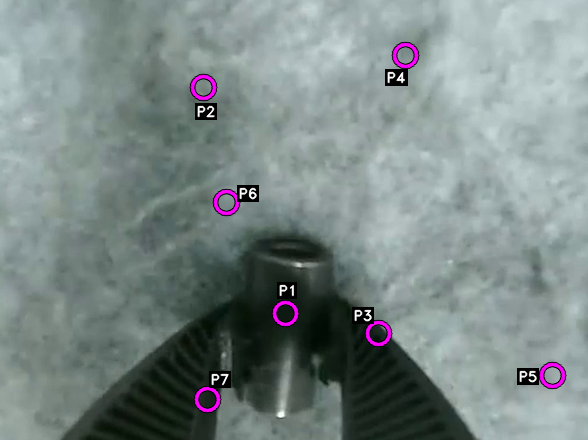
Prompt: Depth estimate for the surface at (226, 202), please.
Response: About 12.2cm

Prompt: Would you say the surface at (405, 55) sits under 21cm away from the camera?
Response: Yes

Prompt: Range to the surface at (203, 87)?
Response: About 11.8cm

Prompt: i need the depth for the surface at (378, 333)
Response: About 11.5cm

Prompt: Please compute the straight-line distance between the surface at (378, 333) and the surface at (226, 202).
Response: About 4.5cm

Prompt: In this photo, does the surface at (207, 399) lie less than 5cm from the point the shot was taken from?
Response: No

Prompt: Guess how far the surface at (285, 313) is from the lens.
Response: About 11.1cm

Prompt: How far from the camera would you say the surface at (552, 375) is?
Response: About 10.9cm

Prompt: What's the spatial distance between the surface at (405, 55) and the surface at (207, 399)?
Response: About 7.6cm

